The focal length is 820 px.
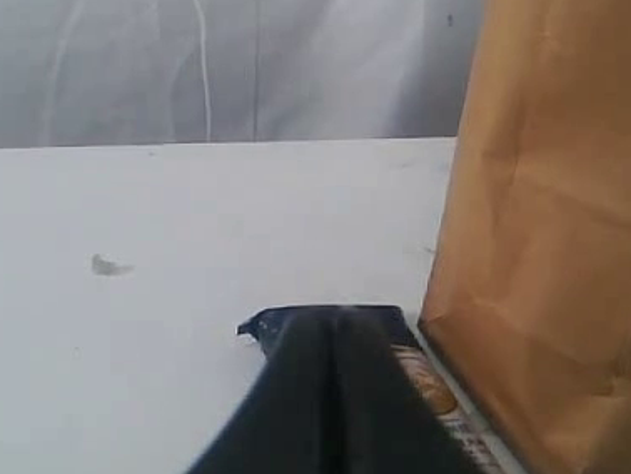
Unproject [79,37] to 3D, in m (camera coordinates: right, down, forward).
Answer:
(-0.217, -0.183, 0.743)

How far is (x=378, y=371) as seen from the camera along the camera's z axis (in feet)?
0.33

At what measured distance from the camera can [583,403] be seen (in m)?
0.34

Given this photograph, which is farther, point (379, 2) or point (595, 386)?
point (379, 2)

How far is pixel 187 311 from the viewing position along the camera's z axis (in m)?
0.48

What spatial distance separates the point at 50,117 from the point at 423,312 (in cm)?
46.6

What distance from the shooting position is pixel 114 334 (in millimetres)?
459

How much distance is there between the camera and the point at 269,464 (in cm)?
8.0

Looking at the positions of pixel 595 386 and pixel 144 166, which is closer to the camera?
pixel 595 386

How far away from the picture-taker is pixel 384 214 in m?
0.61

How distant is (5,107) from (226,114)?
0.21 meters

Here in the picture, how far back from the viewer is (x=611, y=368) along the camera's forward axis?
319 millimetres

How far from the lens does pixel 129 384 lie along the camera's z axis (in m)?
0.42

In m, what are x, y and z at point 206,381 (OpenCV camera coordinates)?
(-0.055, 0.073, 0.429)

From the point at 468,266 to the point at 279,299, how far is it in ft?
0.48

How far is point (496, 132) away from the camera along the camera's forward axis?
334 mm

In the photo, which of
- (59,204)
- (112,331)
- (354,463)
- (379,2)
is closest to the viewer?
(354,463)

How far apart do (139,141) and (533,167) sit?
558mm

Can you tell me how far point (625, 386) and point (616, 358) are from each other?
1.3cm

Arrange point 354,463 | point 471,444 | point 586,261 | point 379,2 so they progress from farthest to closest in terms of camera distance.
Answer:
1. point 379,2
2. point 471,444
3. point 586,261
4. point 354,463

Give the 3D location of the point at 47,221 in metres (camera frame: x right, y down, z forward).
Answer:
(-0.187, -0.012, 0.579)

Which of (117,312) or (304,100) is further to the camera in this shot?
(304,100)

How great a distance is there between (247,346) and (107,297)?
96 mm
